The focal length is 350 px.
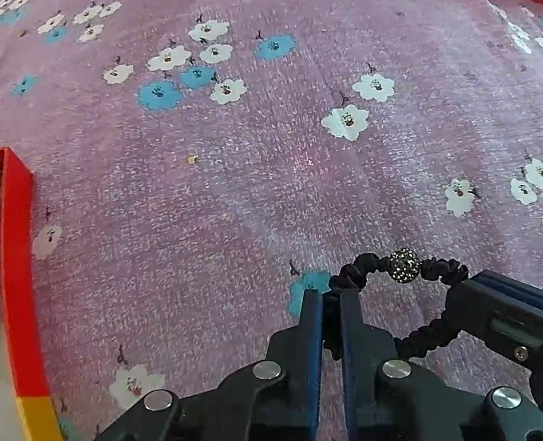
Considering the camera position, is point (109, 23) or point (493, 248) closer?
point (493, 248)

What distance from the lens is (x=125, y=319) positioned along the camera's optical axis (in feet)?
0.479

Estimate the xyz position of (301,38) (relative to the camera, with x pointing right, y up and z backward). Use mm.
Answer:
(16, 119, -209)

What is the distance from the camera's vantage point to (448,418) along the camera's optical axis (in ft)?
0.187

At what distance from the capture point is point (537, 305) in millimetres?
89

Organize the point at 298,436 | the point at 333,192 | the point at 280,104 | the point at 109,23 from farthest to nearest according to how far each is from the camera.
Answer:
the point at 109,23 → the point at 280,104 → the point at 333,192 → the point at 298,436

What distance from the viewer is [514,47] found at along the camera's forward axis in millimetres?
214

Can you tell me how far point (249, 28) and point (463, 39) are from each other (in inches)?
6.34

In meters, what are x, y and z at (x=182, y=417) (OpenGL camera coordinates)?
(-0.022, -0.044, -0.069)

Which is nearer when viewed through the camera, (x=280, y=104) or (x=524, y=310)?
(x=524, y=310)

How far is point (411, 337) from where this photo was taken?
0.123 metres

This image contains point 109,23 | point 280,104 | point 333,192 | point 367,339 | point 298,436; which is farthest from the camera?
point 109,23

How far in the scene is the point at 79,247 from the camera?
0.519ft

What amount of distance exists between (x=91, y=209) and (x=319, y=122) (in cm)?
12.9

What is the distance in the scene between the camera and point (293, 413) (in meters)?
0.071

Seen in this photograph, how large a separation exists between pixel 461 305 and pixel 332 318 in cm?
4.6

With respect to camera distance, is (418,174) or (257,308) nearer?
(257,308)

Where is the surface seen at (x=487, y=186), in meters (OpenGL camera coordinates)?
(0.117, 0.018, -0.166)

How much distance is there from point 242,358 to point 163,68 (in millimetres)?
172

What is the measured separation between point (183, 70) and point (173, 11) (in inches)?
2.83

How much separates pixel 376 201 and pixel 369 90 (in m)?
0.073

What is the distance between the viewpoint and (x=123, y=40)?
0.701 feet

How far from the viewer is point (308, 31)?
212mm
